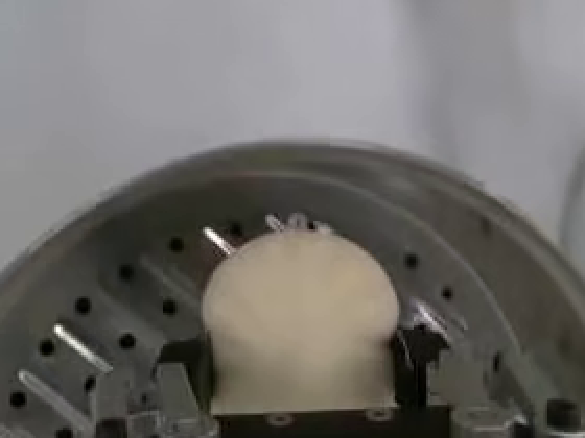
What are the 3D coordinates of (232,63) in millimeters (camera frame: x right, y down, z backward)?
(-42, -108, -471)

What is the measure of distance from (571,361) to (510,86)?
27.8cm

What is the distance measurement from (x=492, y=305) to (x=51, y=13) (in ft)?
1.055

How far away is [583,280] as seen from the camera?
11.46 inches

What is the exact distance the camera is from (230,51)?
471 millimetres

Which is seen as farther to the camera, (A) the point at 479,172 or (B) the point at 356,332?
(A) the point at 479,172

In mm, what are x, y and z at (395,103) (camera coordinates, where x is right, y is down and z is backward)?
(75, -86, -507)

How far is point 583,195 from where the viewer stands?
1.770 feet

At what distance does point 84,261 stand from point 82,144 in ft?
0.569

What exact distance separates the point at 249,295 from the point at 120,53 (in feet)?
0.911

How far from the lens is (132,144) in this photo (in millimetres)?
450

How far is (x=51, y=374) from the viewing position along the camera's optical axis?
29.3 cm

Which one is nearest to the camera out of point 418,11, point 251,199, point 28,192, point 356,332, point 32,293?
point 356,332

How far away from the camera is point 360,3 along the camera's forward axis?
500mm

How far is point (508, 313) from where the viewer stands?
1.118 ft

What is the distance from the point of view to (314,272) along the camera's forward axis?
0.748 ft

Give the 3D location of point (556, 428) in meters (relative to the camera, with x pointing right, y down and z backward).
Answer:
(0.058, 0.046, -0.154)

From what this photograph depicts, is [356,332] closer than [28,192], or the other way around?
[356,332]

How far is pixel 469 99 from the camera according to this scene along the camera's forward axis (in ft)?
1.721

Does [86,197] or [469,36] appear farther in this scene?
[469,36]

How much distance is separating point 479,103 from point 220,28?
0.205 meters

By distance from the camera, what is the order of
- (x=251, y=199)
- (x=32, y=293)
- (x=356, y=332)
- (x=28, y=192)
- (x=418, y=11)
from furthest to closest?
(x=418, y=11) → (x=28, y=192) → (x=251, y=199) → (x=32, y=293) → (x=356, y=332)

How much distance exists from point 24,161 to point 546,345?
321 mm
